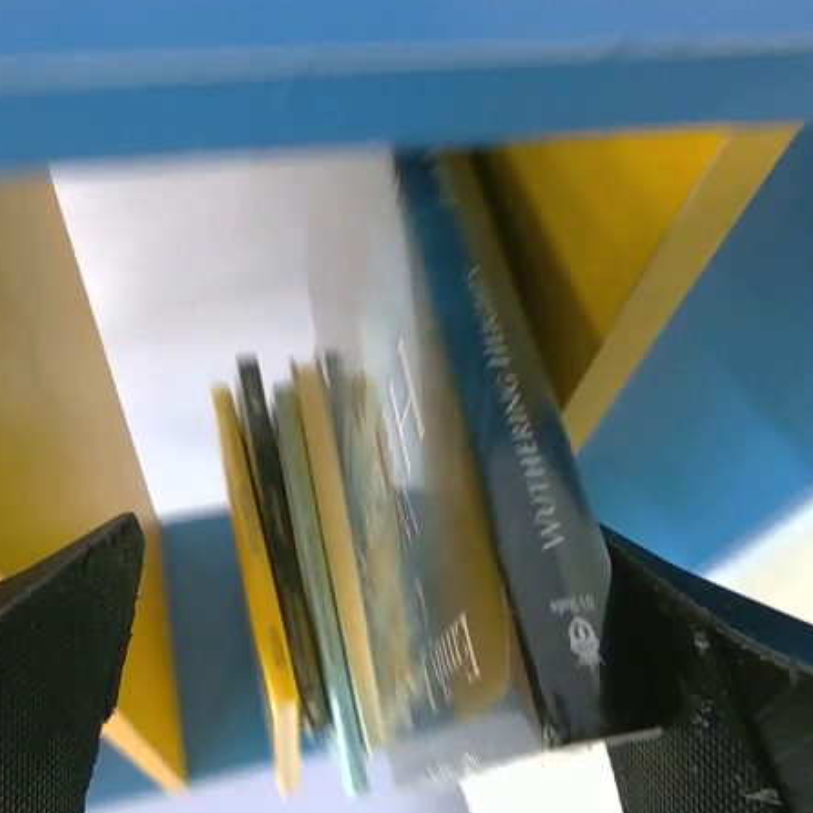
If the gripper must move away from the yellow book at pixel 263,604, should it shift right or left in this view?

right

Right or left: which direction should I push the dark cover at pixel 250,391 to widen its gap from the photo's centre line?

left

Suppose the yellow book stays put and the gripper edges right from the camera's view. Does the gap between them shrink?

no

